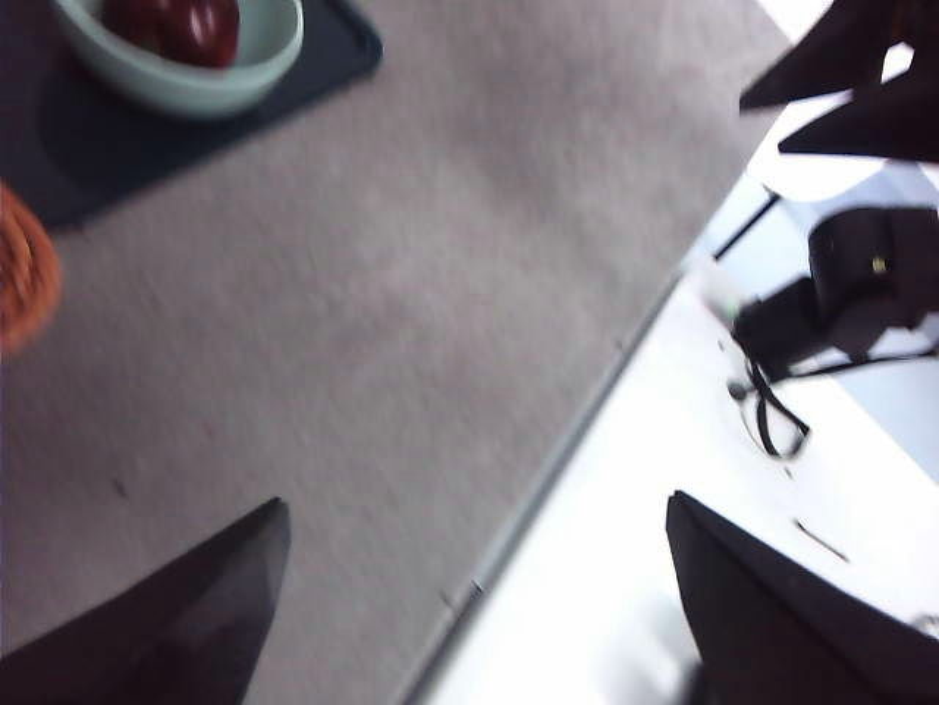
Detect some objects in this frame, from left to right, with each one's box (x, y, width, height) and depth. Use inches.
- black tray: [0, 0, 381, 226]; 12.9 in
- orange woven coaster: [0, 182, 62, 172]; 9.5 in
- light green bowl: [53, 0, 251, 119]; 14.6 in

